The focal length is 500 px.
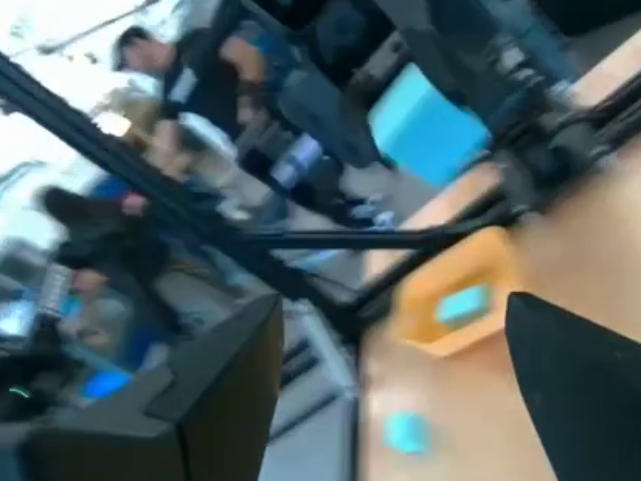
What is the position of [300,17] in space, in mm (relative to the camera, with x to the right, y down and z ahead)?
(-10, -114, 254)

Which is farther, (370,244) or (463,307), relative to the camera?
(370,244)

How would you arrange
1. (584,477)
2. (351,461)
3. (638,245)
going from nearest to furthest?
(584,477)
(638,245)
(351,461)

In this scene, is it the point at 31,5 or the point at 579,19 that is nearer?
the point at 579,19

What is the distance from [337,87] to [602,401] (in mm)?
212

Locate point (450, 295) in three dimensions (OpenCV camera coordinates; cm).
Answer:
(15.8, 6.6, 59.7)

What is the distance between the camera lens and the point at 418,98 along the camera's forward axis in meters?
0.192

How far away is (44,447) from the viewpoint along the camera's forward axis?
0.118 ft

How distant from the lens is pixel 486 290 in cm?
54.5

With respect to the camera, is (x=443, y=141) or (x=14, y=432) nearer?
(x=14, y=432)

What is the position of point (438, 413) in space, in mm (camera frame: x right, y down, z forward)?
(127, 184, 530)

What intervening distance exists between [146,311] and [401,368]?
17.07 inches

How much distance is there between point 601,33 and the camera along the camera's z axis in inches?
85.20

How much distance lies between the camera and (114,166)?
0.624 meters

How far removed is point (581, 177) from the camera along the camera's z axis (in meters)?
0.561

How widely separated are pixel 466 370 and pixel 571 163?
268 millimetres

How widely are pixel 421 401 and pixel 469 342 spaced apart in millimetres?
90

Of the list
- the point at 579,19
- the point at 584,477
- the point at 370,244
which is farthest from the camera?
the point at 579,19

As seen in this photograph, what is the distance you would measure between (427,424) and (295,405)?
29.4 centimetres

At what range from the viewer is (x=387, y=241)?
657 mm

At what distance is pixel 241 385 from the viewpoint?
72 mm

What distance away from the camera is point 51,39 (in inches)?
146.55

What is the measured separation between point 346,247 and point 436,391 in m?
0.215
